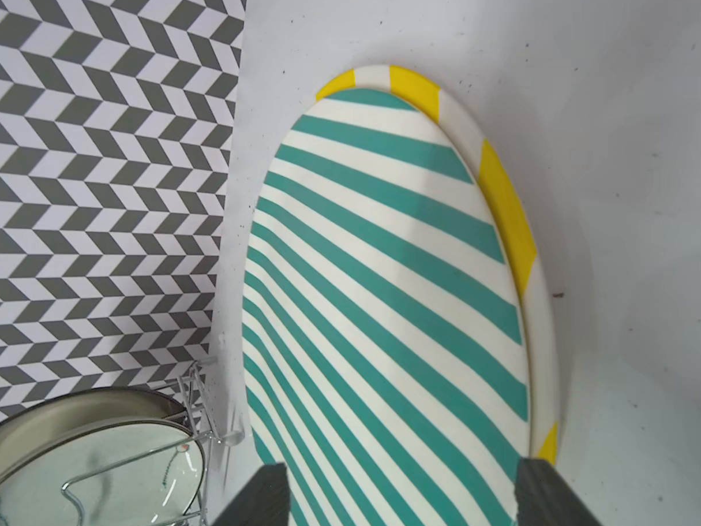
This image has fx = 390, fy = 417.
Of the yellow-striped plate at x=509, y=216 and the green-and-white striped plate at x=389, y=282, the more remote from the camera is the green-and-white striped plate.
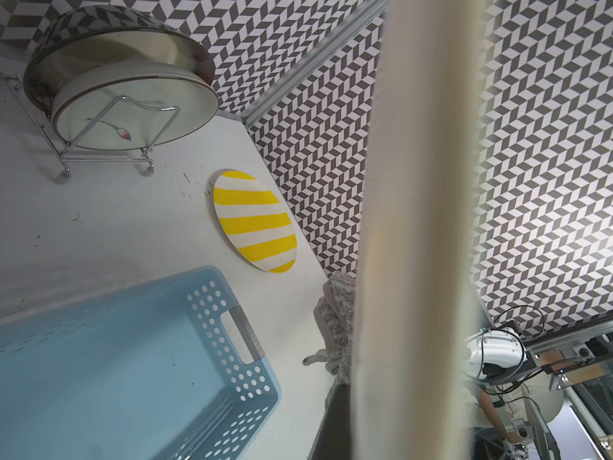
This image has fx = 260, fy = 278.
Of the metal bowl at x=130, y=51 and the blue perforated basket at x=248, y=398, the more remote from the camera is the blue perforated basket.
